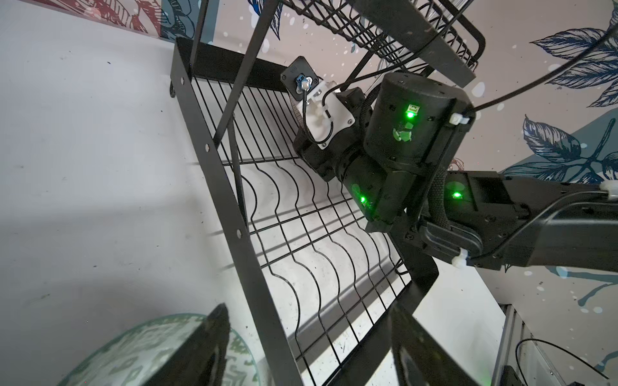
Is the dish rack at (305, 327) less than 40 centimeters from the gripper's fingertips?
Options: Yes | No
Yes
